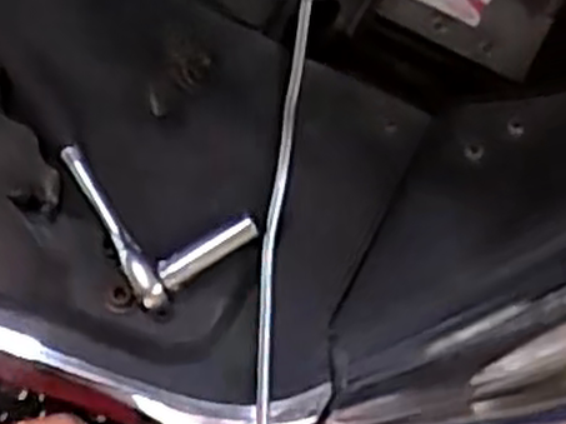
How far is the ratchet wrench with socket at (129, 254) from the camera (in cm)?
59.0
